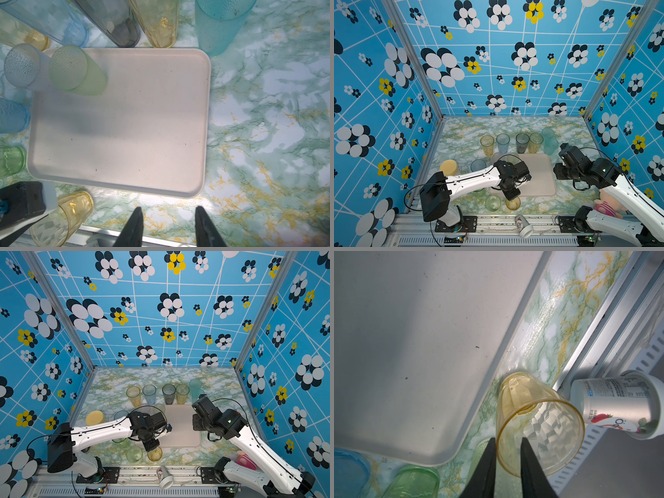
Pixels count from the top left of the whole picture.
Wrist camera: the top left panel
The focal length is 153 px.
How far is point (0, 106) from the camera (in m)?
0.297
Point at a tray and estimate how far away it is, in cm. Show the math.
Position in the image: (126, 113)
Opposite edges: (31, 112), (206, 124)
Size in pixels = √((206 − 31)² + (124 − 112)²) = 175 px
Real size ≈ 38.5 cm
Depth = focal length × real size / size in pixels = 153 × 38.5 / 175 = 33.7 cm
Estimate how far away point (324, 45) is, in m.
0.280
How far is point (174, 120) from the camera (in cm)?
30.6
